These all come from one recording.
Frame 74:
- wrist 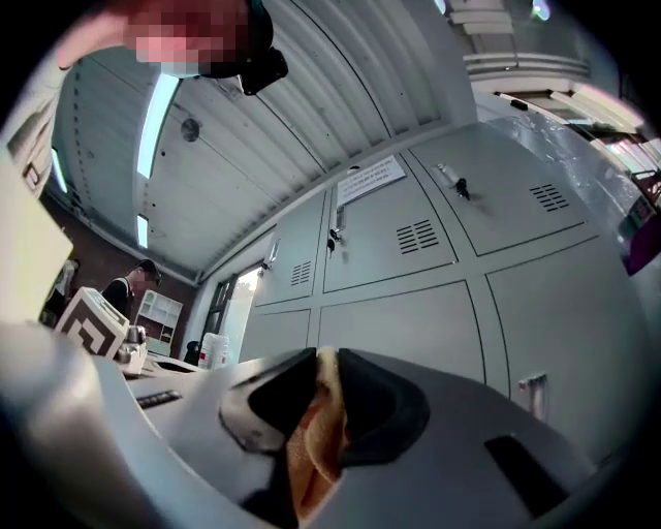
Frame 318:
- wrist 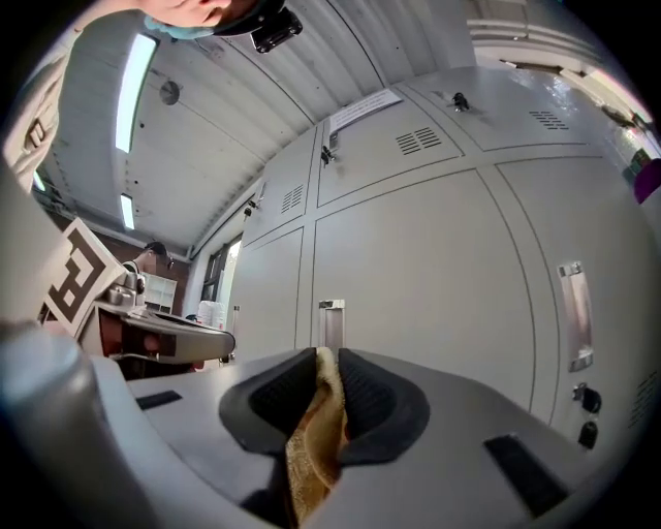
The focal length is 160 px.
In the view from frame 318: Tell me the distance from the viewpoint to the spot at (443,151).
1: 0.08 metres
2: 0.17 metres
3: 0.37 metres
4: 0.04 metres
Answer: 2
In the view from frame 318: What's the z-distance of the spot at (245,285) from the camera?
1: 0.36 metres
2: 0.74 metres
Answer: 1
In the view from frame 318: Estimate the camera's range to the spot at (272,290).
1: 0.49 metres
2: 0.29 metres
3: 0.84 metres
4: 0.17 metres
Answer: 2
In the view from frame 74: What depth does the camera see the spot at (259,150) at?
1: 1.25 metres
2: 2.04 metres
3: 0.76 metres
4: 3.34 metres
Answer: 1
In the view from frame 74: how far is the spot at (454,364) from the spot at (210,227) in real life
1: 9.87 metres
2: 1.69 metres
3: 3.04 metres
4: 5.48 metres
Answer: 3
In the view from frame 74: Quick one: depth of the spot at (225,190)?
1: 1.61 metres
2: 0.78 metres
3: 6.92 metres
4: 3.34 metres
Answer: 1
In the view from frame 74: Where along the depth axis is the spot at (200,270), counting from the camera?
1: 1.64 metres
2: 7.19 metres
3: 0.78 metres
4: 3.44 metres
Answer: 4
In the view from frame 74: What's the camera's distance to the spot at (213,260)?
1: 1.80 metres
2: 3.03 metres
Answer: 2
